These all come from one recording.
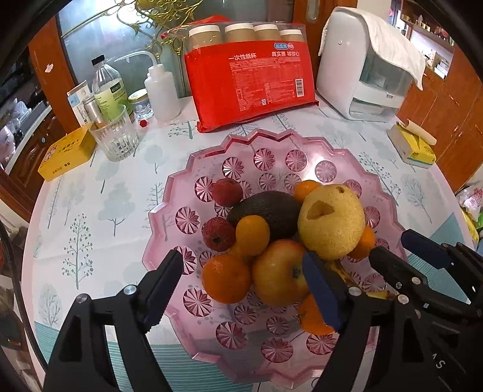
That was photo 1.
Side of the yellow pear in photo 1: right.
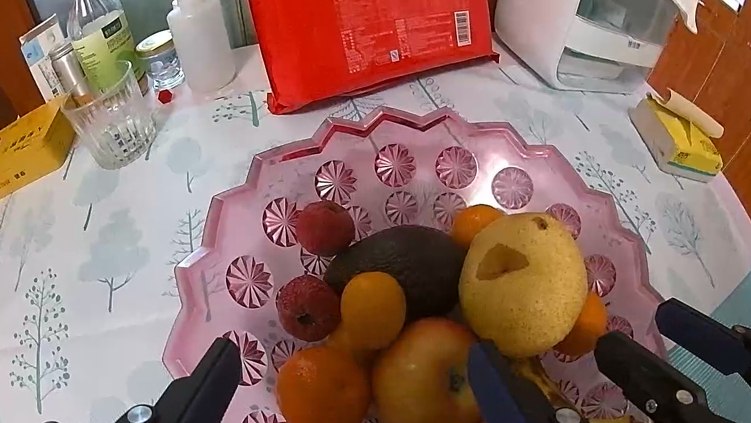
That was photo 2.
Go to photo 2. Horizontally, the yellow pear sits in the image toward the right.
